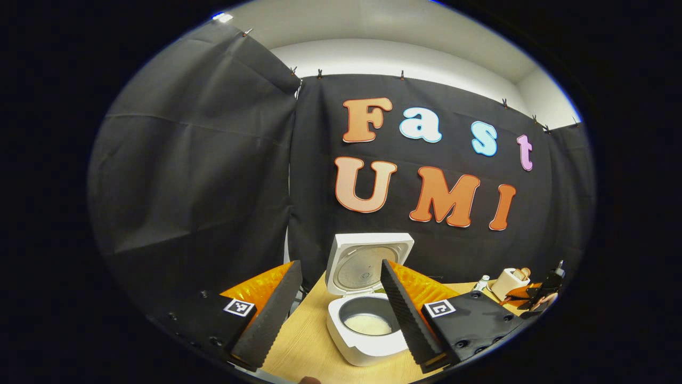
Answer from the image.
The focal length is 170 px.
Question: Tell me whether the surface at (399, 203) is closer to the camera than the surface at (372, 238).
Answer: No

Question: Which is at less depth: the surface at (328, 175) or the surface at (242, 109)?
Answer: the surface at (242, 109)

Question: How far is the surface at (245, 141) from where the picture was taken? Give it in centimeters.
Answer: Estimated at 62.2 centimetres.

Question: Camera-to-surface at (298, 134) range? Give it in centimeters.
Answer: I'd estimate 95.4 centimetres.

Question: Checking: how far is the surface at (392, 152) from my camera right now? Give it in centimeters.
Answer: That's 83.3 centimetres.

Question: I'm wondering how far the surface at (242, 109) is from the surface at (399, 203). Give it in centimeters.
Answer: roughly 90.4 centimetres

